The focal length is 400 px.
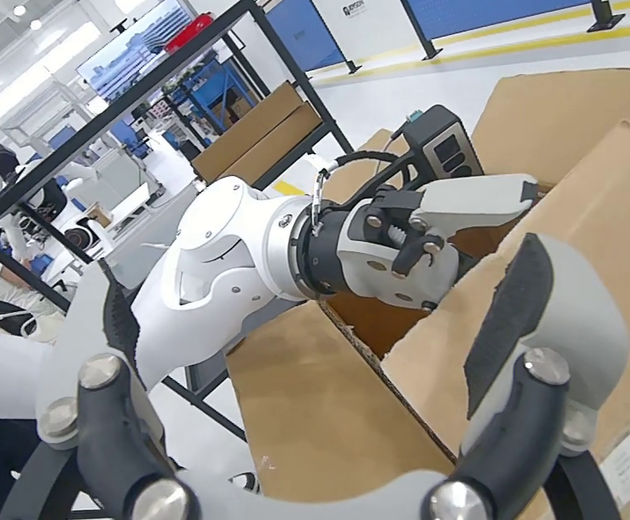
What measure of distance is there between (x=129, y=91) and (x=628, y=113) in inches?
33.39

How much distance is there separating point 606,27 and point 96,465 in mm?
2659

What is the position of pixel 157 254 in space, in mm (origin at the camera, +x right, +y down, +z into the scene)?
(-357, -6, 931)

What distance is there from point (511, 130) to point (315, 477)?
0.39m

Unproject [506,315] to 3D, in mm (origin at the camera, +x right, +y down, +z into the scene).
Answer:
(43, 13, 92)

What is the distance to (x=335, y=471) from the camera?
300 millimetres

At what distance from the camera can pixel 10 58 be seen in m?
4.56

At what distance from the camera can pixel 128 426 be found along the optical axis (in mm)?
76

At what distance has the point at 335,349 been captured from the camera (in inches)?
15.61

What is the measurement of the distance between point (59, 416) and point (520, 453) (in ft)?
0.28

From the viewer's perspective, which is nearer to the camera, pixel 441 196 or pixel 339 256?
pixel 441 196

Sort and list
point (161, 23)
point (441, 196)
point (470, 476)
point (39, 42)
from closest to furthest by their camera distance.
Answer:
point (470, 476) < point (441, 196) < point (161, 23) < point (39, 42)

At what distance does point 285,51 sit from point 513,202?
2.966ft

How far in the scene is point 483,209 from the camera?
0.17 m

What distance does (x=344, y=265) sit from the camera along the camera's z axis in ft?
0.83

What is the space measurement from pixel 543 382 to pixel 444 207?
113 millimetres

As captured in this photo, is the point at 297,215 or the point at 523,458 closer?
the point at 523,458

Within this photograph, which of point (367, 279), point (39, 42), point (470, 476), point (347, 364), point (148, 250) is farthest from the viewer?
point (39, 42)

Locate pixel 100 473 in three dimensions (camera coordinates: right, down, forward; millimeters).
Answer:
(-35, 35, 70)

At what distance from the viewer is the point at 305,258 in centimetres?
27.8

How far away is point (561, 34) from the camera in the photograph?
6.676 feet

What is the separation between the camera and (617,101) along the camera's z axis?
1.096ft

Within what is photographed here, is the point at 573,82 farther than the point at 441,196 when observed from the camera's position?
Yes
